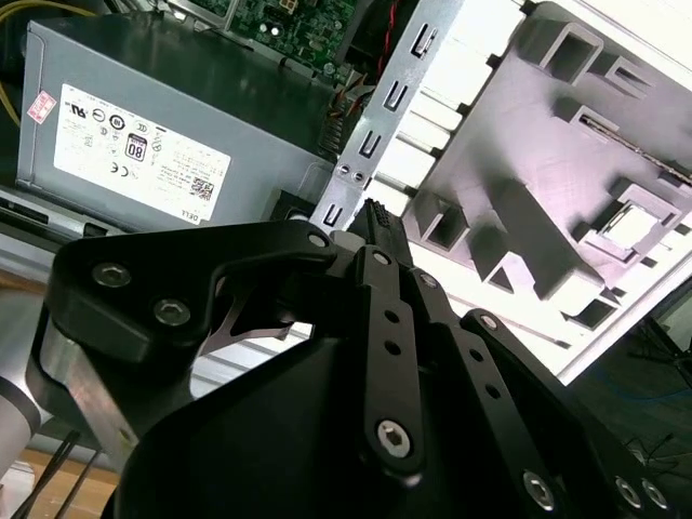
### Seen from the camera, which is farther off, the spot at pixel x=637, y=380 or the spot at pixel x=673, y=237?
The spot at pixel x=637, y=380

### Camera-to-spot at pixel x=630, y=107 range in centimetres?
~32.4 cm

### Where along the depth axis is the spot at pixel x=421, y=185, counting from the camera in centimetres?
~37.1 cm

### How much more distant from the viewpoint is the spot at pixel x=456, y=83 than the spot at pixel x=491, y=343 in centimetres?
~21.3 cm

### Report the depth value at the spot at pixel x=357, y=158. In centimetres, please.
~18.4 cm

